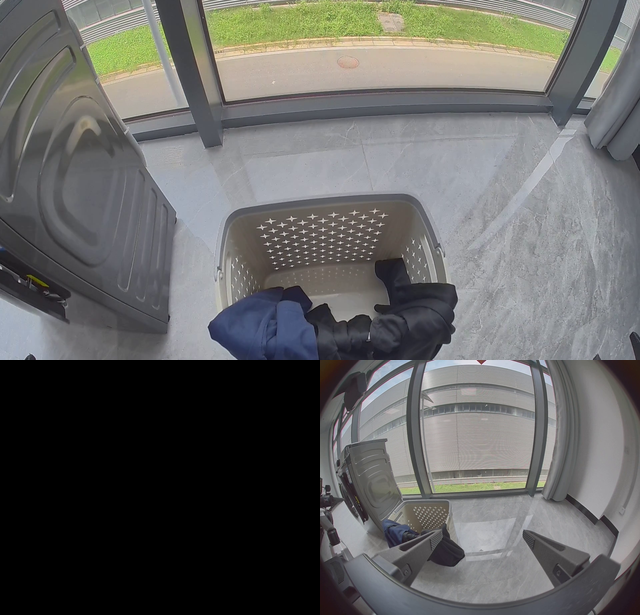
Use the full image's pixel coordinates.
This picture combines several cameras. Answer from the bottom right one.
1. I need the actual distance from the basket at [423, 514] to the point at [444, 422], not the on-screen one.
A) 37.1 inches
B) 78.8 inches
A
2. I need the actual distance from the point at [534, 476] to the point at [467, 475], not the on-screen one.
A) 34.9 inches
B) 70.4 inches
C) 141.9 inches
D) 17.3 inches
A
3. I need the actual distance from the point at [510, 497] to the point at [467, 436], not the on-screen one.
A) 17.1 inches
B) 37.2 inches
B
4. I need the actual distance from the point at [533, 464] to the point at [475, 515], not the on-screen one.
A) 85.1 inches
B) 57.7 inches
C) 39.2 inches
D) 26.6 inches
C
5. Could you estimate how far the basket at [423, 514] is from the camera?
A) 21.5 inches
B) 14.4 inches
A
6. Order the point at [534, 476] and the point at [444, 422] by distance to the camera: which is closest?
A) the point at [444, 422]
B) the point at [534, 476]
A
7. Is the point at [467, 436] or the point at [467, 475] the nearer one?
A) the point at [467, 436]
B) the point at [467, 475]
A
